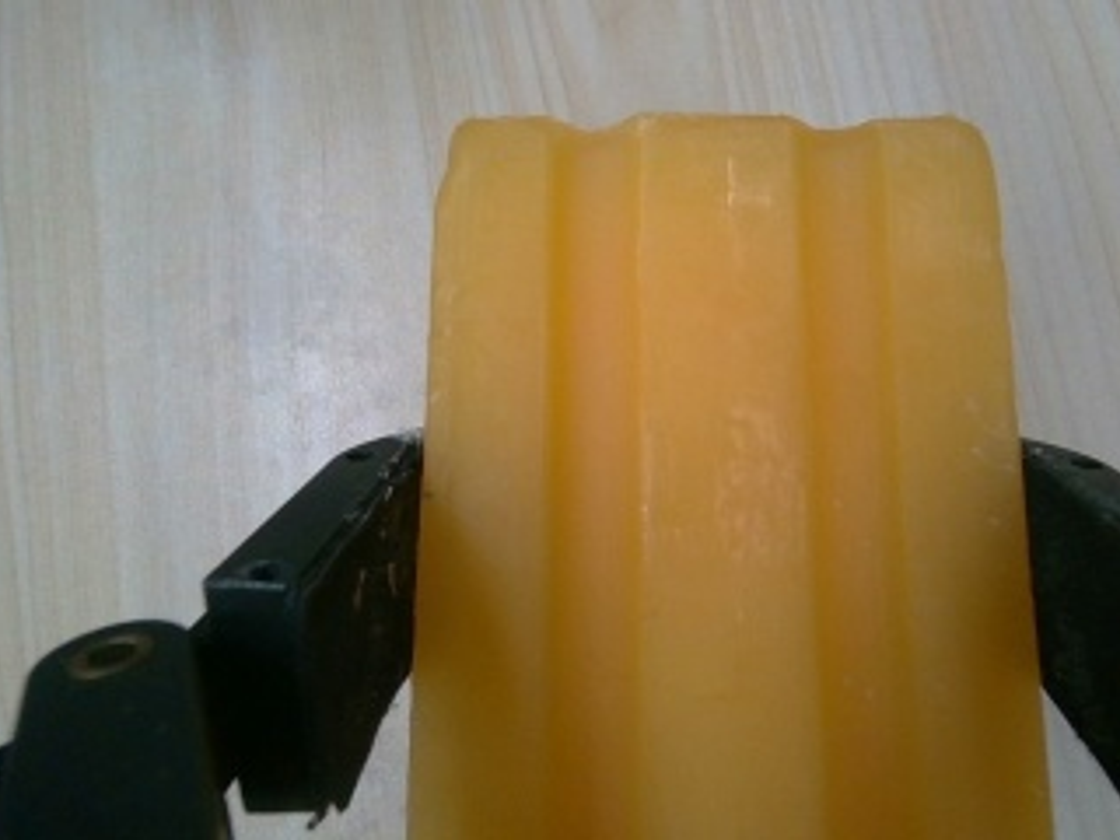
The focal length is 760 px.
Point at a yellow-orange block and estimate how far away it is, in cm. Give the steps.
Position in the image: (729, 642)
Edges: (428, 477), (1020, 477)
Span in pixels = 1020 − 428 = 592 px
Actual span ≈ 6.3 cm
Distance = focal length × actual span ÷ span in pixels = 760 × 6.3 ÷ 592 = 8.1 cm
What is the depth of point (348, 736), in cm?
7.2
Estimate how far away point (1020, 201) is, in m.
0.184
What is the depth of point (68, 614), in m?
0.171
